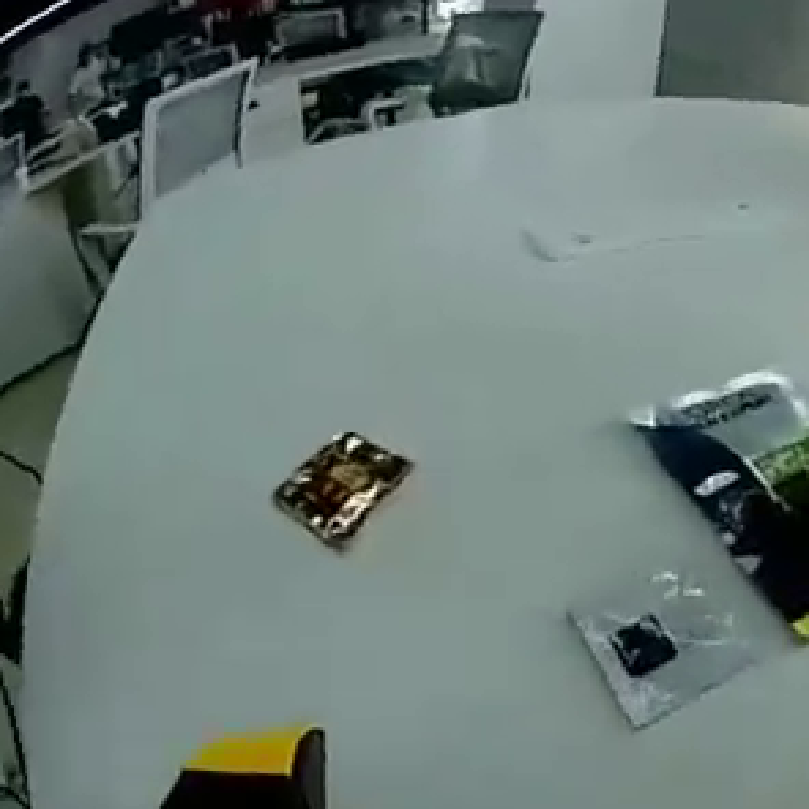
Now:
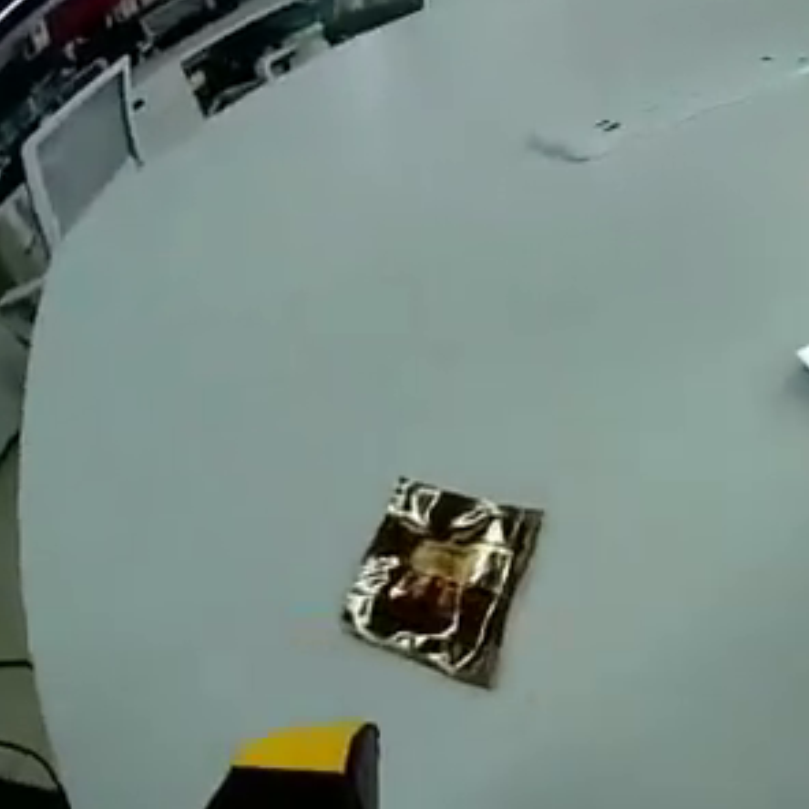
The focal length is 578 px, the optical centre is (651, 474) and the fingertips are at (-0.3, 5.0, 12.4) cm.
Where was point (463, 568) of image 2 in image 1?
[357, 482]
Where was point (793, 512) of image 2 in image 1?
[579, 507]
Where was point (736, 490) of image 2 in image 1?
[545, 485]
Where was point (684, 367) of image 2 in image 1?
[546, 407]
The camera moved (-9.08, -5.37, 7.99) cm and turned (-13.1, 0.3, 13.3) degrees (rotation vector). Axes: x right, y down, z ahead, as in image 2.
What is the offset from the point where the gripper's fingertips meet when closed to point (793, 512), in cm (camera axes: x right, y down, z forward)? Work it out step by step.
In image 1: (579, 507)
Lens distortion: small
Without the rotation = (579, 507) rotated by (13.1, -0.3, -13.3) degrees = (569, 391)
Shift in x = 569 − 793 = -224 px
Pixels from centre = 569 − 651 = -82 px
Depth = (focal length × move right − pixels from centre × move ahead) ÷ shift = (578 × (-9.08) − (-82) × 7.99) ÷ (-224) = (-5248.24 − (-655.18)) ÷ (-224) = -4593.06 ÷ (-224) = 20.5 cm
Right of the camera ≈ 5.2 cm
Down from the camera ≈ 1.4 cm
From the fingertips = (right, down, depth) − fingertips = (5.2, 1.4, 20.5) − (-0.3, 5.0, 12.4) = (5.5, -3.6, 8.1) cm
Is that point where the fingertips would close? no
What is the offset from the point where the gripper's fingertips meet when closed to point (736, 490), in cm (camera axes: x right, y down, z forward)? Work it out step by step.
In image 1: (545, 485)
Lens distortion: small
Without the rotation = (545, 485) rotated by (13.1, -0.3, -13.3) degrees = (530, 377)
Shift in x = 530 − 736 = -206 px
Pixels from centre = 530 − 651 = -121 px
Depth = (focal length × move right − pixels from centre × move ahead) ÷ shift = (578 × (-9.08) − (-121) × 7.99) ÷ (-206) = (-5248.24 − (-966.79)) ÷ (-206) = -4281.45 ÷ (-206) = 20.8 cm
Right of the camera = (x − centre x) × depth ÷ focal length = (736 − 651) × 20.8 ÷ 578 = 3.1 cm
Down from the camera = (y − centre y) × depth ÷ focal length = (490 − 474) × 20.8 ÷ 578 = 0.6 cm
From the fingertips = (right, down, depth) − fingertips = (3.1, 0.6, 20.8) − (-0.3, 5.0, 12.4) = (3.4, -4.4, 8.4) cm
Is that point where the fingertips would close? no
